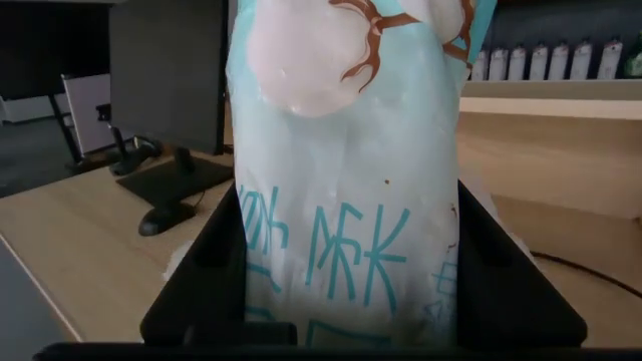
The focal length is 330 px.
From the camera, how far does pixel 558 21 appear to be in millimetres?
1524

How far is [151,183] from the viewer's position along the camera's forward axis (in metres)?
0.617

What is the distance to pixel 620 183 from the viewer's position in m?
0.403

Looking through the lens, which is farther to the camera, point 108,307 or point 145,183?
point 145,183

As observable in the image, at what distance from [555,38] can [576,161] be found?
153.1 centimetres

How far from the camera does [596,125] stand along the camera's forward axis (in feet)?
1.308

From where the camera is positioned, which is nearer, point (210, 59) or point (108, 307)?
point (108, 307)

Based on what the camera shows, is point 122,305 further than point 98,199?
No

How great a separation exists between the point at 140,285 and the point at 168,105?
0.344 meters

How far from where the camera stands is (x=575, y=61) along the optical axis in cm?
144.3

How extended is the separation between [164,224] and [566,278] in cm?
49.2

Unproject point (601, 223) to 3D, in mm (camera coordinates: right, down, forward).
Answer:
(344, 48, 404)

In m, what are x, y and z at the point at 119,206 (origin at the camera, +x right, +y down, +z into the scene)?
(-0.340, 0.037, 0.549)

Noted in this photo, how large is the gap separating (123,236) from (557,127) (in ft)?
1.968

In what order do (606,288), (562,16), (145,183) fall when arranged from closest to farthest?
(606,288), (145,183), (562,16)

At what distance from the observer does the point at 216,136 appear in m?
0.477

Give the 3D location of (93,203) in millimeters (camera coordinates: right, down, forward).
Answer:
(-403, 34, 574)

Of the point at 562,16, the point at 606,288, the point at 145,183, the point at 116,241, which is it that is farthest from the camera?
the point at 562,16

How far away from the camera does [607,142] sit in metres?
0.398

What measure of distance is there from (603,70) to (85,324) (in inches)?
74.66

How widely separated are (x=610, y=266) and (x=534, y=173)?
0.153 m

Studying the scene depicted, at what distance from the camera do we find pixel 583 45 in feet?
4.631

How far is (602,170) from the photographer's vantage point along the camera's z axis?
40.9cm
